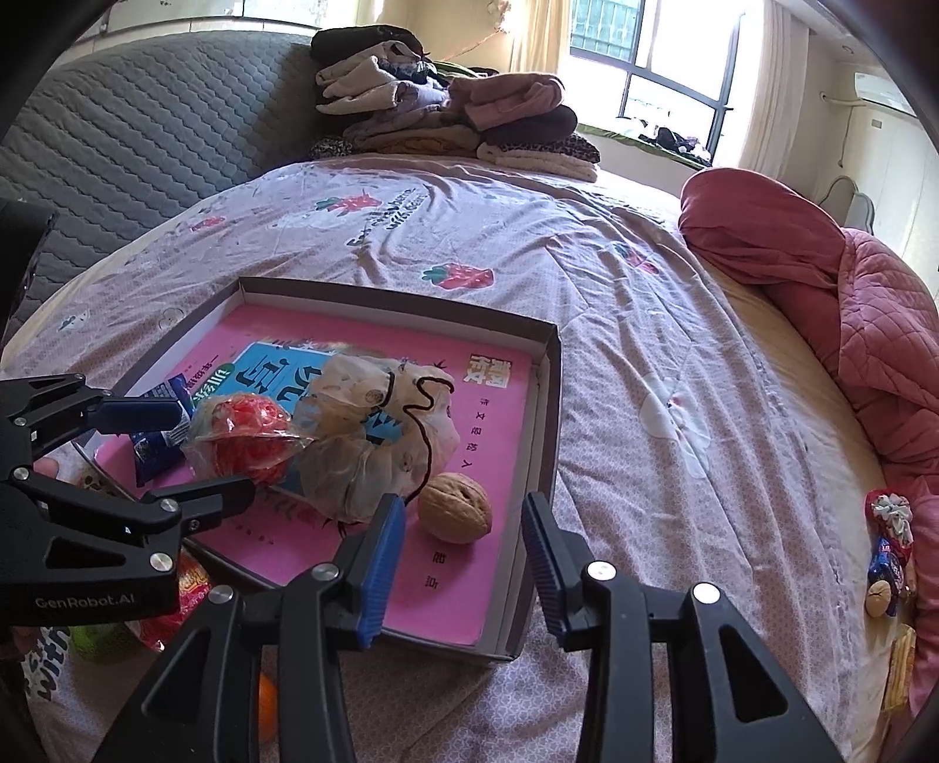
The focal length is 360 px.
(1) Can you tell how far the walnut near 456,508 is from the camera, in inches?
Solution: 6.0 inches.
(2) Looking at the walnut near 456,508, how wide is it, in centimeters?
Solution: Roughly 3.4 centimeters.
